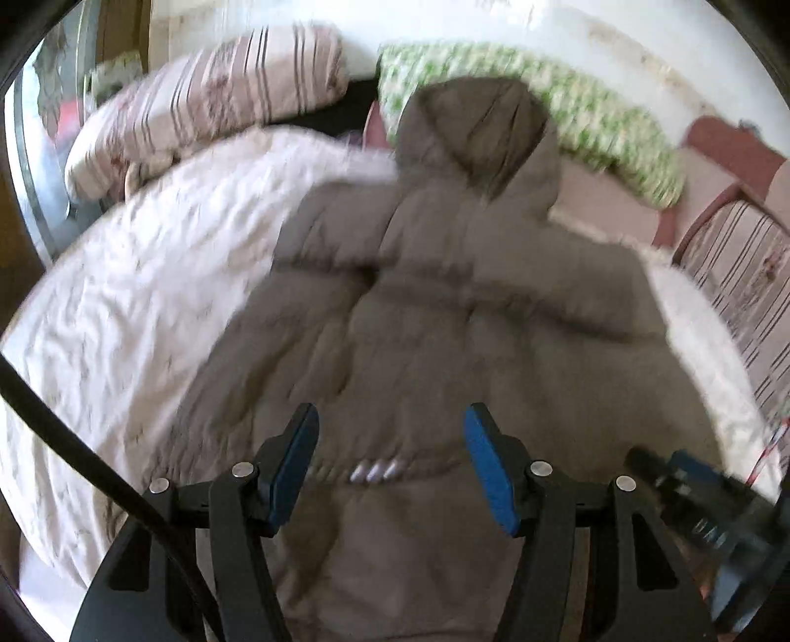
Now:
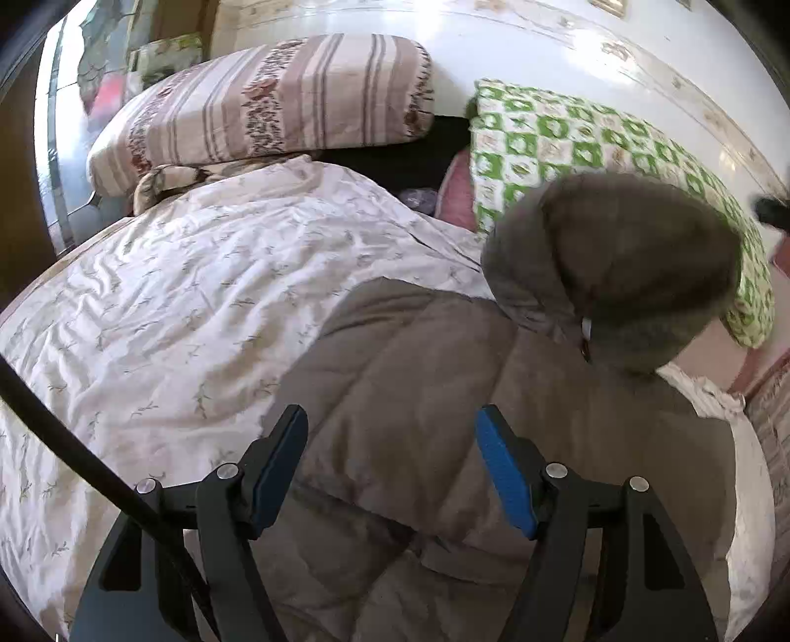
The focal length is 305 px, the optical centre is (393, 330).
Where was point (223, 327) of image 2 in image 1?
[233, 228]
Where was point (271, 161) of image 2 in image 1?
[230, 136]
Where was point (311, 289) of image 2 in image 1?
[285, 200]
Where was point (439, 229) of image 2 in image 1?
[367, 152]
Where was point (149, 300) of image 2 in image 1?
[170, 234]
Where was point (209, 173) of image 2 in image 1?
[181, 157]
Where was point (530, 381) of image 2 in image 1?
[426, 194]
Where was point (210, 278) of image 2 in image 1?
[211, 211]
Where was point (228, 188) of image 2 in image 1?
[201, 161]
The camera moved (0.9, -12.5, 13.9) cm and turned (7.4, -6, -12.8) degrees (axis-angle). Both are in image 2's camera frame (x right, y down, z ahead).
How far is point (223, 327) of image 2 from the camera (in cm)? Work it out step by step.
Same point in image 1: (233, 228)
Lens distortion: too large to triangulate
Depth ≈ 24.4 cm
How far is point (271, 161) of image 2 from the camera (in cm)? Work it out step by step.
Same point in image 1: (230, 136)
Lens distortion: too large to triangulate
Depth ≈ 43.4 cm
